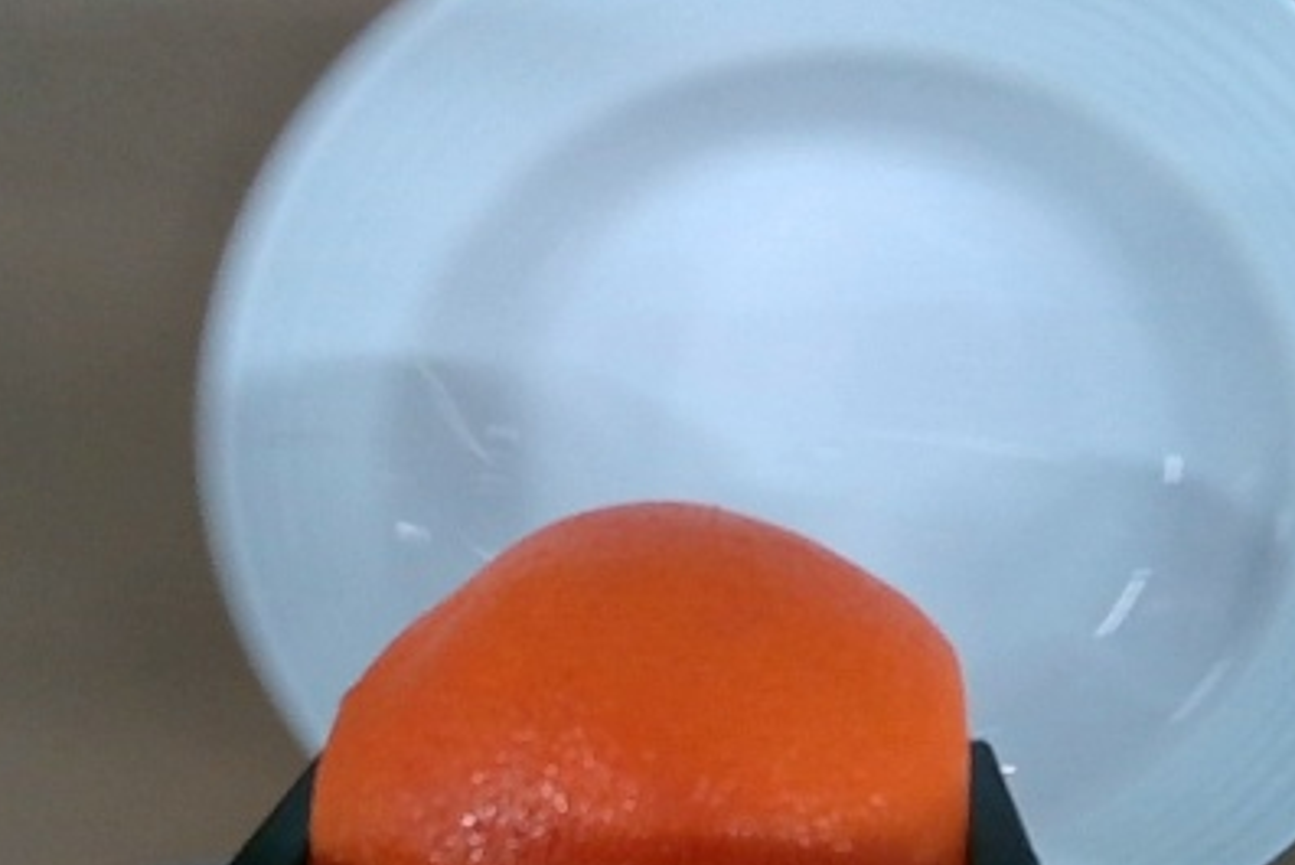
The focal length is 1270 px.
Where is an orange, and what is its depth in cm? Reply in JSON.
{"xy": [640, 814], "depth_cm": 11.4}
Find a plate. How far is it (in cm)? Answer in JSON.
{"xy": [872, 194], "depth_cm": 21.5}
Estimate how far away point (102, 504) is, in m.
0.251
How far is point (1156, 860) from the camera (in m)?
0.236
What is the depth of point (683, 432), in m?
0.231
